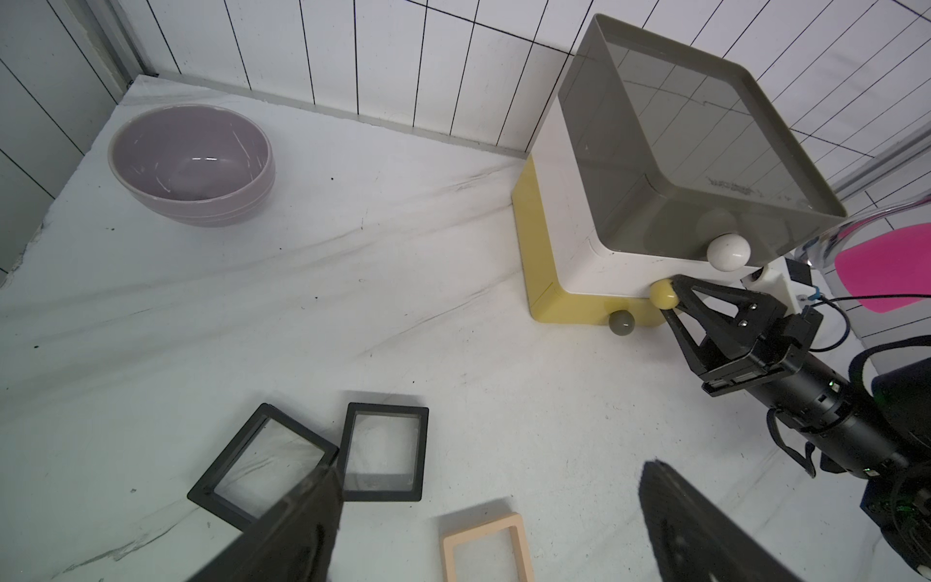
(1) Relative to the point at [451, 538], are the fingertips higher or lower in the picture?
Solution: higher
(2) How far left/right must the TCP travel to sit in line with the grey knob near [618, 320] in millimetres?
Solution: right by 158
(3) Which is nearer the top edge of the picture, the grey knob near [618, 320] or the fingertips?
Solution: the grey knob near [618, 320]
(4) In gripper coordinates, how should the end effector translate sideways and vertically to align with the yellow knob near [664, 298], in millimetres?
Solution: right by 175 and down by 57
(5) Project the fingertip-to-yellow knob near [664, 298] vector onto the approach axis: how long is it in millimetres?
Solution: 213
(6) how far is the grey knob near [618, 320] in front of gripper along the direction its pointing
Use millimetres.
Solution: 256
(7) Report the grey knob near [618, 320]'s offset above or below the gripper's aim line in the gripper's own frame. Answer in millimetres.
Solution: down by 107
